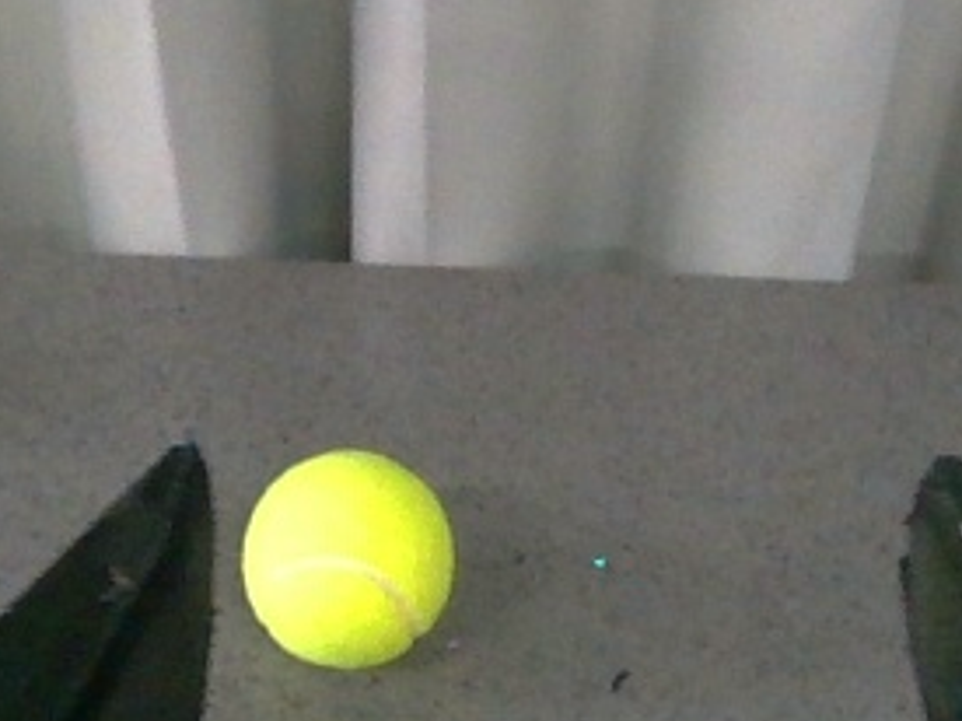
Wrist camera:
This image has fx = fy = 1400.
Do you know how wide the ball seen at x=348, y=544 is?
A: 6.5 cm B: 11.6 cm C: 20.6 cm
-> A
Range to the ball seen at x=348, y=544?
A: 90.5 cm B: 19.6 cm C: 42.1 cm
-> C
